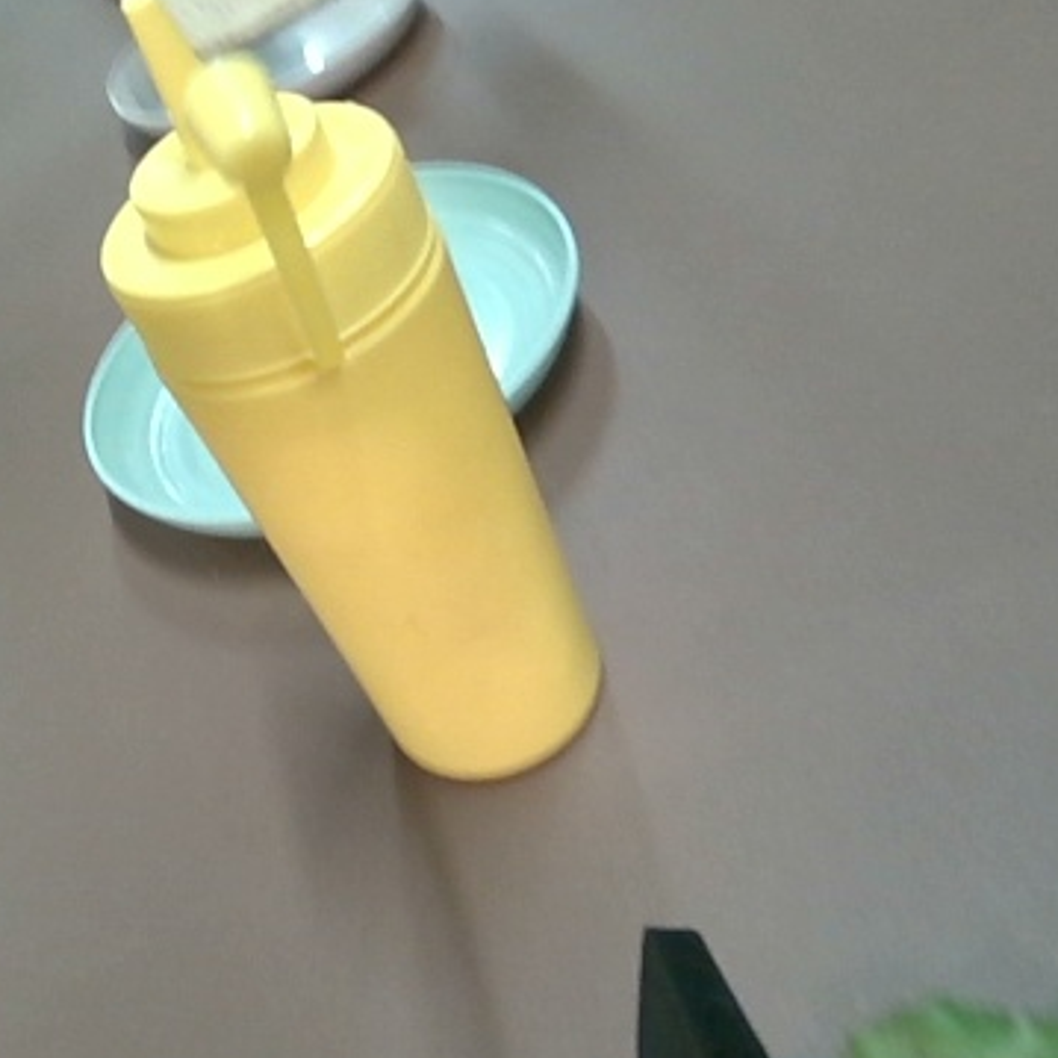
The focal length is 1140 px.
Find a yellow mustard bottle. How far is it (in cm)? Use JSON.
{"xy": [437, 529], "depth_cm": 23.9}
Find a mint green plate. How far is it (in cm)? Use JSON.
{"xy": [505, 228], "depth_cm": 45.0}
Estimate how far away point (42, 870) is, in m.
0.336
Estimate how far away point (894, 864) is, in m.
0.251
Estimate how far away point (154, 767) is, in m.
0.347
